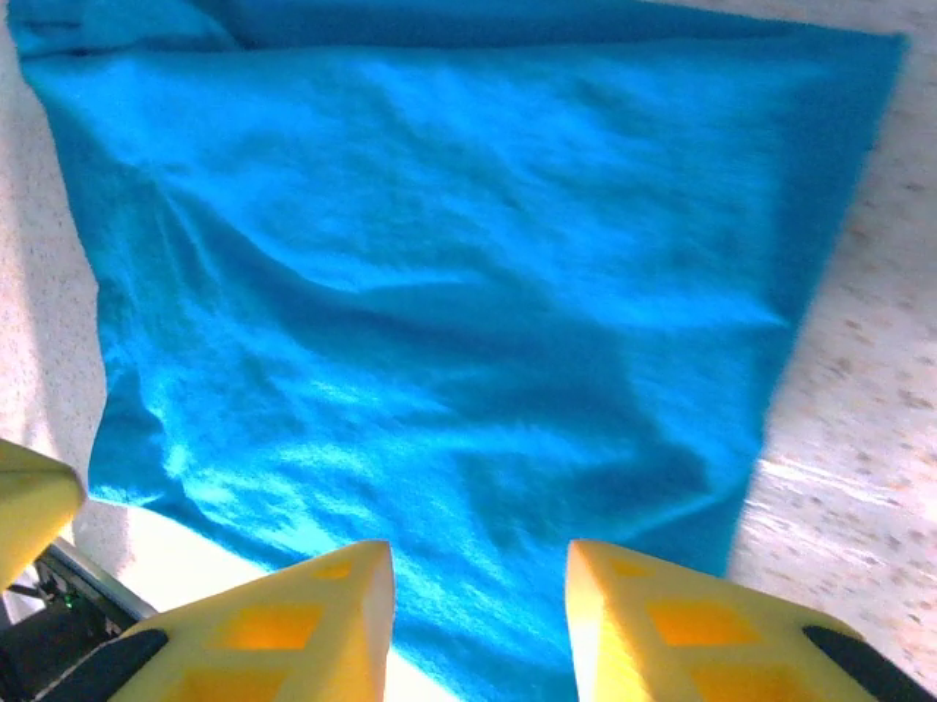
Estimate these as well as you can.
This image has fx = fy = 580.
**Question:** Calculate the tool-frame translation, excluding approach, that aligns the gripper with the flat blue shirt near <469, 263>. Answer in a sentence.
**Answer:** In the gripper's frame, pointing the fingers straight at the flat blue shirt near <469, 263> calls for a shift of 2 millimeters left and 26 millimeters up.

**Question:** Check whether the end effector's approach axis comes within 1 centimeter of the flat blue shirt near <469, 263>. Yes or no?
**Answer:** no

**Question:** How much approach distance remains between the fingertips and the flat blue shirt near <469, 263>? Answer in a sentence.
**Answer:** Ignoring sideways offset, the flat blue shirt near <469, 263> is ahead of the fingertips along the gripper's axis by 84 millimeters.

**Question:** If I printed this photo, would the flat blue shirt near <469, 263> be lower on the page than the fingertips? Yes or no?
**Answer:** No.

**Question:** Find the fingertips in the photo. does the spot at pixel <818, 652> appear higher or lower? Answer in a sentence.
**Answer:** In the photo, the spot at pixel <818, 652> appears lower than the fingertips.

